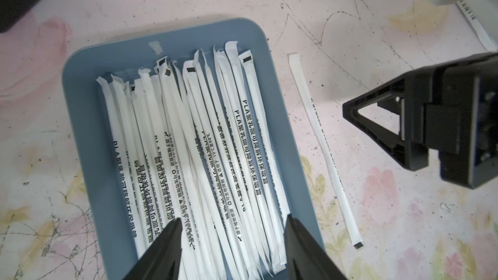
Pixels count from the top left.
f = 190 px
The lateral move that lines the hand up with the storage box at column 85, row 134 is 131 mm left.
In the wrist view, the vertical jog that puts the tool tip in line with the storage box at column 85, row 134 is 6 mm up.
